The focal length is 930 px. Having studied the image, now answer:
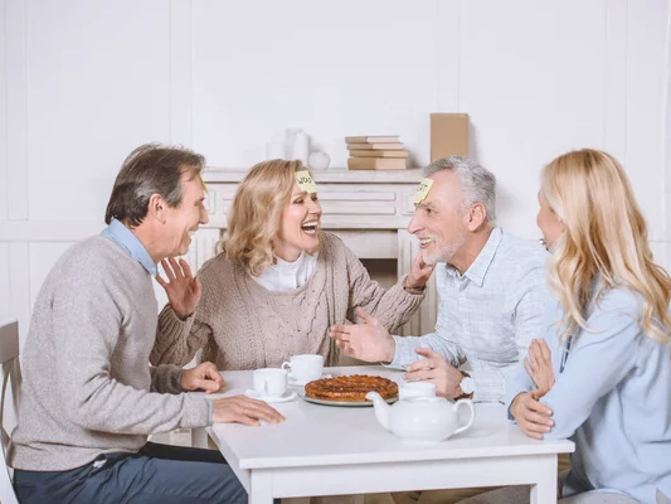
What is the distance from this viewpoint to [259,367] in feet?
9.44

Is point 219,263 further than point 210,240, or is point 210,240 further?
point 210,240

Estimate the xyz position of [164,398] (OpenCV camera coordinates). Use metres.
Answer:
(-0.37, 0.32, 2.02)

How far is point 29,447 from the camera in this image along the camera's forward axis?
2.10m

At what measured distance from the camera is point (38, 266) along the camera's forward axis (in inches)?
162

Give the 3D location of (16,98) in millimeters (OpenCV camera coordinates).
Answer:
(-1400, -673, 4091)

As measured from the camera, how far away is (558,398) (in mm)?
1895

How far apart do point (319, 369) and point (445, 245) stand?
579 mm

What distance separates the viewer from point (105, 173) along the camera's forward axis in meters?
4.12

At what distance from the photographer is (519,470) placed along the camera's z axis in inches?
72.3

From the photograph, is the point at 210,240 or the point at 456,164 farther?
the point at 210,240

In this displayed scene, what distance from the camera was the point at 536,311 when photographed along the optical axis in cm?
247

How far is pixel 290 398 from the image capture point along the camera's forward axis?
224 cm

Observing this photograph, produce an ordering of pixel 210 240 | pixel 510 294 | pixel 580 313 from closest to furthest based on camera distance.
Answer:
pixel 580 313 < pixel 510 294 < pixel 210 240

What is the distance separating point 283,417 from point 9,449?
0.65 meters

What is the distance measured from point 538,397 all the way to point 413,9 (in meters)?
2.59

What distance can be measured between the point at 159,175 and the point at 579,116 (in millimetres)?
2545

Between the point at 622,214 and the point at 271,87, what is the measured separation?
2.46 meters

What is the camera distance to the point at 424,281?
3.07 meters

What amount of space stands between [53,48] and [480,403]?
9.03 ft

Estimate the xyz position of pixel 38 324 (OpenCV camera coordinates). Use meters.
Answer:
(-0.67, 0.16, 2.08)

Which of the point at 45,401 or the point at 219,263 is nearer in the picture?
the point at 45,401

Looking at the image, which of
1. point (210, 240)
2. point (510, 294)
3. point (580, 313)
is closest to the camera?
point (580, 313)
